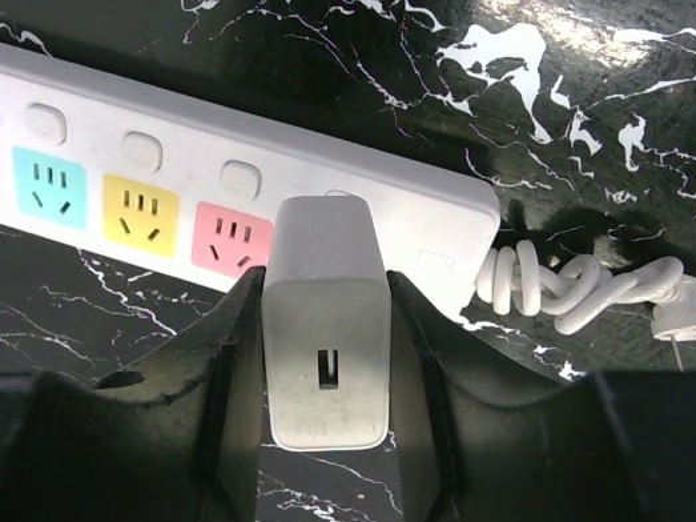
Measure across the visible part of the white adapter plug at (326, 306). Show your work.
True size ≈ 7.7 cm
Edge pixels: (326, 196), (326, 449)
Size in the image = 449 − 196 = 253 px
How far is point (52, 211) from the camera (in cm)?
23.2
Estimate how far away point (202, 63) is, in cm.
22.0
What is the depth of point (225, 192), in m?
0.213
